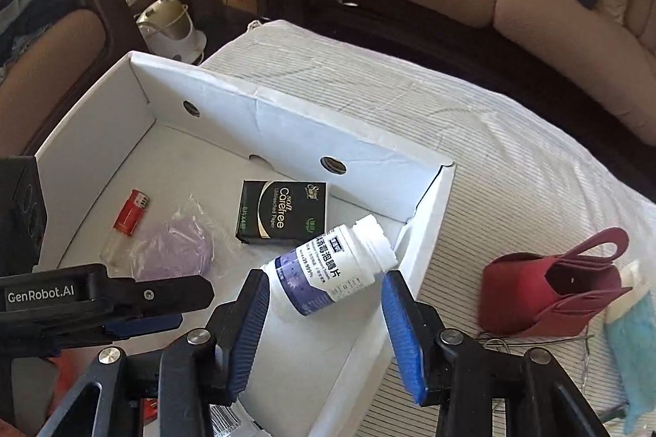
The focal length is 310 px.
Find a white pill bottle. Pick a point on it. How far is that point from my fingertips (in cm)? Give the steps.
Where the fingertips would meet: pixel (325, 284), depth ≈ 12.9 cm
White pill bottle: pixel (344, 261), depth ≈ 21.1 cm
Forward = object depth − fingertip depth = 21.1 − 12.9 = 8.2 cm
Right of the fingertips ≈ 1.4 cm
Down from the fingertips ≈ 0.7 cm
Distance = √(forward² + right² + down²) = √(8.2² + 1.4² + 0.7²) = 8.3 cm
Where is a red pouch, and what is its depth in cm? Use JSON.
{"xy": [532, 295], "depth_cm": 17.6}
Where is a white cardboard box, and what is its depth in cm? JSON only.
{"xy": [129, 134], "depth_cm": 28.6}
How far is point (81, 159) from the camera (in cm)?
23.5
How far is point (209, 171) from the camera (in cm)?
29.5
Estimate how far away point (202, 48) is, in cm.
100.5
